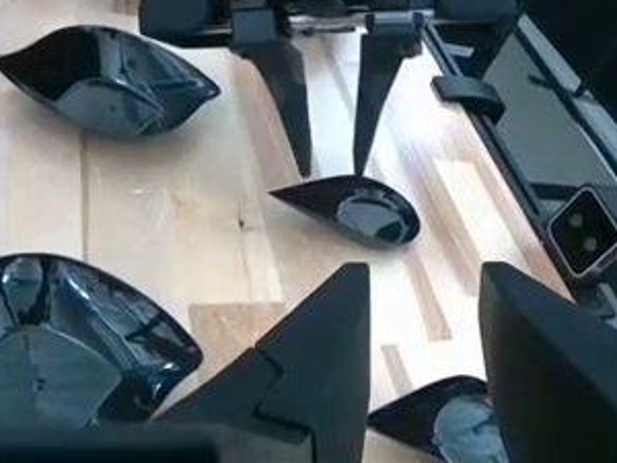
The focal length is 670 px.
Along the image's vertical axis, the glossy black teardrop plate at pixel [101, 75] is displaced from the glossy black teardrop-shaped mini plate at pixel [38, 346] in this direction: up.
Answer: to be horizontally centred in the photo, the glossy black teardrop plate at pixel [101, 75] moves right.
